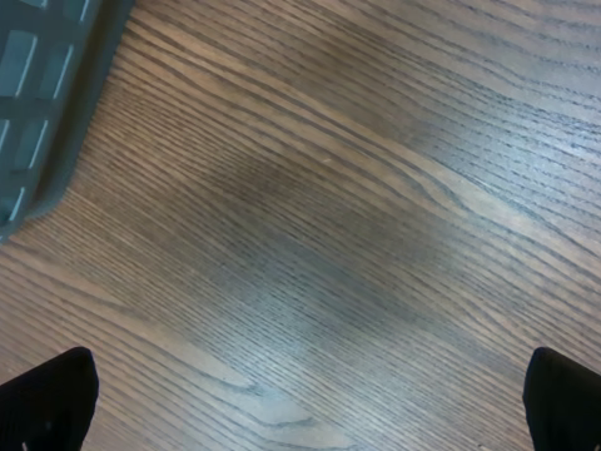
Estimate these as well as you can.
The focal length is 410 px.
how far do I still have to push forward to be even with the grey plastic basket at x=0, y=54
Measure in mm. 93 mm
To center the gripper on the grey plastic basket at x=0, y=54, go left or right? left
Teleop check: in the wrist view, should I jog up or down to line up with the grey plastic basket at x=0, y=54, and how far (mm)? up: 64 mm
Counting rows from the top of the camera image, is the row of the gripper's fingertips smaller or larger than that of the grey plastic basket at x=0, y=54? larger
